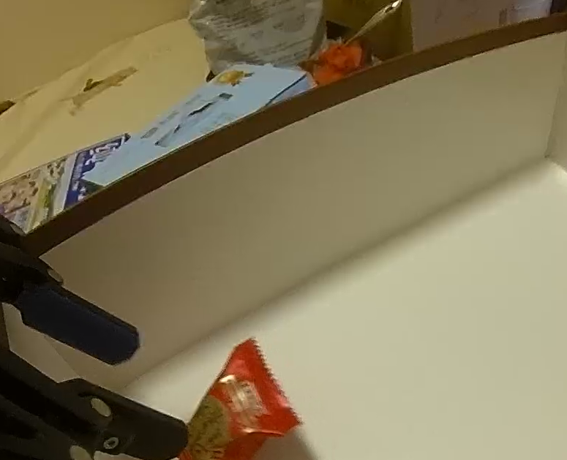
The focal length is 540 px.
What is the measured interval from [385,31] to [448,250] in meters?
0.834

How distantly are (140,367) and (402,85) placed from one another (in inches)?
7.54

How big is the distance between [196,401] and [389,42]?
937 mm

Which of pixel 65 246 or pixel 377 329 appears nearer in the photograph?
pixel 65 246

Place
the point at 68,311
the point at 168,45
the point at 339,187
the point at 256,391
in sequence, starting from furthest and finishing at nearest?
the point at 168,45, the point at 339,187, the point at 256,391, the point at 68,311

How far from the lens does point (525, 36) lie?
0.269 meters

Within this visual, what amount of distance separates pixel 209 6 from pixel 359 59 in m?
0.292

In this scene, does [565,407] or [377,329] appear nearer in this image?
[565,407]

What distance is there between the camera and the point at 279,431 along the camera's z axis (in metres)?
0.209

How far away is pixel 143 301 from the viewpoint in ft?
0.803

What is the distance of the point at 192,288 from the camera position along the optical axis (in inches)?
10.09

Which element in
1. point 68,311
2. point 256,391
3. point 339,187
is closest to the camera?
point 68,311

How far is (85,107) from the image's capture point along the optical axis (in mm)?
1197

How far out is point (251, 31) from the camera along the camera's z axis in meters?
0.988

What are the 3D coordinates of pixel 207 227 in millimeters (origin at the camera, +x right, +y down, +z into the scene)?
(-34, -2, 241)

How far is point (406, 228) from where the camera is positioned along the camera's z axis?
31.2 cm

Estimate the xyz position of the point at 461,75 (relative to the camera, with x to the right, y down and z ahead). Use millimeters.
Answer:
(88, -83, 264)

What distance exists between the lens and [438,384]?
246mm

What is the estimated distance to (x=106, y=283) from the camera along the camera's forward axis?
0.747 feet

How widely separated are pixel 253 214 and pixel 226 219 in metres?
0.014

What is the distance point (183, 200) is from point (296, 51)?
850 mm

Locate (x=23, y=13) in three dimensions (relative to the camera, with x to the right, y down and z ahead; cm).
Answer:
(-68.4, -60.1, 124.8)

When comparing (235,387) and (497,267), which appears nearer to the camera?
(235,387)
